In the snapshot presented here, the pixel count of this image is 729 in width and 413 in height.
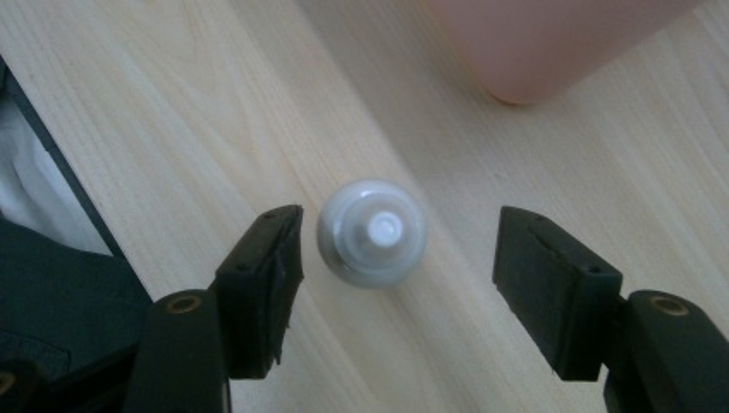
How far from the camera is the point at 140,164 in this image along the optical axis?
14.8 cm

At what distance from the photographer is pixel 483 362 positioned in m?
0.152

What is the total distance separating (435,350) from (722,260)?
0.434 ft

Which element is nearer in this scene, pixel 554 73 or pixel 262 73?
pixel 554 73

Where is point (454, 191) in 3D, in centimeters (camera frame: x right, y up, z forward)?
(3.8, 0.6, 15.6)

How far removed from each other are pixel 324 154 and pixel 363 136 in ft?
0.059

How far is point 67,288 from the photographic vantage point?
216 millimetres

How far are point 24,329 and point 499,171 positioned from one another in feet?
0.889

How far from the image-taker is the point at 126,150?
0.148m

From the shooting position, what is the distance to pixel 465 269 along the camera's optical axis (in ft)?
0.505

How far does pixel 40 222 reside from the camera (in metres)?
0.231

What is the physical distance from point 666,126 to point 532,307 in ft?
0.452

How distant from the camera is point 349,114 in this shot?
0.510 feet

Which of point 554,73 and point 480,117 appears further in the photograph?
point 480,117

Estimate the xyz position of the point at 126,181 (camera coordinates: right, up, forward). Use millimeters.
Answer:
(-94, 10, 147)

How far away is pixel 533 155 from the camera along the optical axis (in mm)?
159

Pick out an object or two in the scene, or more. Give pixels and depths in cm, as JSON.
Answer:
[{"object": "pink box", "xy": [533, 43], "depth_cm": 11.7}]

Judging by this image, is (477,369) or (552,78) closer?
(552,78)
